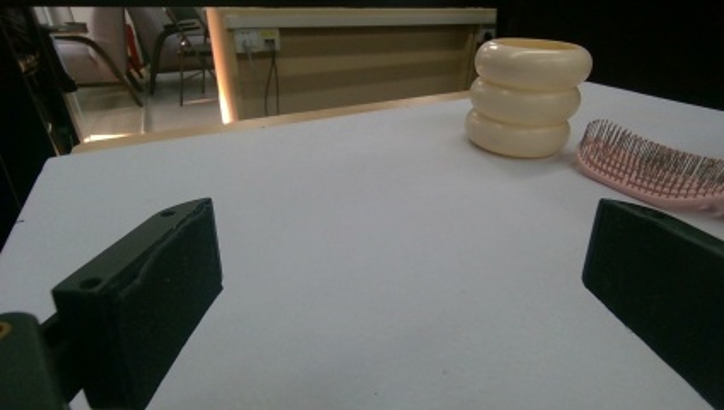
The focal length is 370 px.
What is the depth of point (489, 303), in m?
0.195
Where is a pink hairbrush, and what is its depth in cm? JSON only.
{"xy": [671, 178], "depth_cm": 30.3}
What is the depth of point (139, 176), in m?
0.316
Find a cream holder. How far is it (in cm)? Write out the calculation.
Location: (531, 70)
Edge pixels: (470, 87), (578, 106)
Size in the image = sqrt((578 - 470)^2 + (106 - 87)^2) = 110 px
Physical size ≈ 9.9 cm
Distance = focal length * physical size / size in the image = 370 * 9.9 / 110 = 33.3 cm
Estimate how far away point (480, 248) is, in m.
0.236
